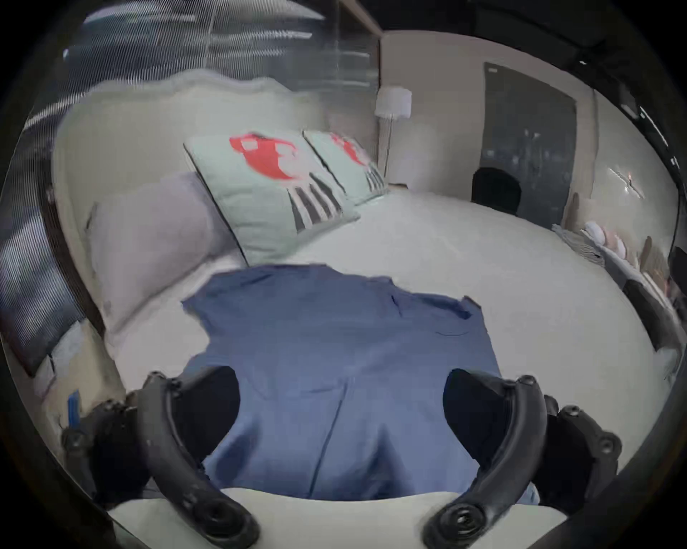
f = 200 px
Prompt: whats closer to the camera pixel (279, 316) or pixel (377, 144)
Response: pixel (279, 316)

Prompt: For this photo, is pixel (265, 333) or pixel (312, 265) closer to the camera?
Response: pixel (265, 333)

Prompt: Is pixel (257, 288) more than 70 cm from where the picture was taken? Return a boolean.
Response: false

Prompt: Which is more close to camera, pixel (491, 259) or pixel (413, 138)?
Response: pixel (491, 259)

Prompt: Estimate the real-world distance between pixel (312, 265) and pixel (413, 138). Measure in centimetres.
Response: 260.2 cm

